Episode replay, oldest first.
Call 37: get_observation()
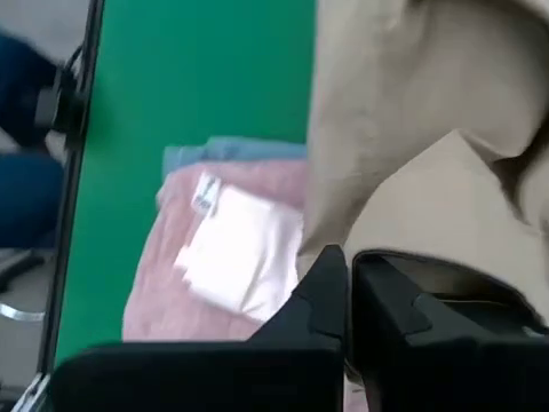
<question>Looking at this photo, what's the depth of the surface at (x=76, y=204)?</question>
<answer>Roughly 0.500 m from the viewpoint.</answer>
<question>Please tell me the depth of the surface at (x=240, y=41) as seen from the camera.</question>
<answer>About 0.498 m.</answer>
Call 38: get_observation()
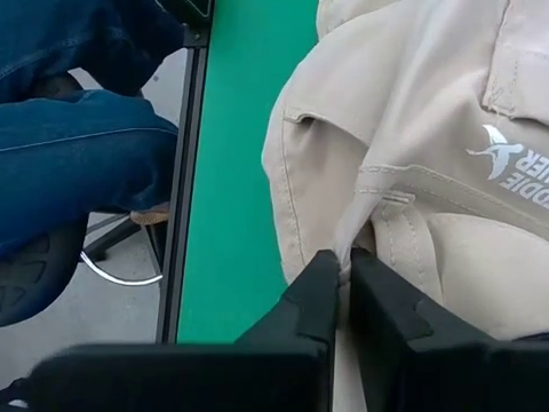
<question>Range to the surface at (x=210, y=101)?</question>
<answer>That's 0.350 m.</answer>
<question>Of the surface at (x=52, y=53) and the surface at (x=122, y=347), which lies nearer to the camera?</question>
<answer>Should be the surface at (x=122, y=347).</answer>
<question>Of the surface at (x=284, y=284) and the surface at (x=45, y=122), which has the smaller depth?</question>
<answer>The surface at (x=284, y=284).</answer>
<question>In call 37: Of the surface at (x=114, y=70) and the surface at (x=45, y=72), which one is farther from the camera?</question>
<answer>The surface at (x=45, y=72), it's more distant.</answer>
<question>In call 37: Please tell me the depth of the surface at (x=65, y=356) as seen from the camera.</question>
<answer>It's roughly 0.474 m from the lens.</answer>
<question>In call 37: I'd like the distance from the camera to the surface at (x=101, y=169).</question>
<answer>I'd say 0.502 m.</answer>
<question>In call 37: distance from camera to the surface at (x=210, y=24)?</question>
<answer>About 0.510 m.</answer>
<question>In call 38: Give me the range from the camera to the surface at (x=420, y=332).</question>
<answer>0.059 m or so.</answer>
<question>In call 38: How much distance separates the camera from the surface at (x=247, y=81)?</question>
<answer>0.340 m.</answer>
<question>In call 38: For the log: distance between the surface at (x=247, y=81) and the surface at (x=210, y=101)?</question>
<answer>The distance is about 0.041 m.</answer>
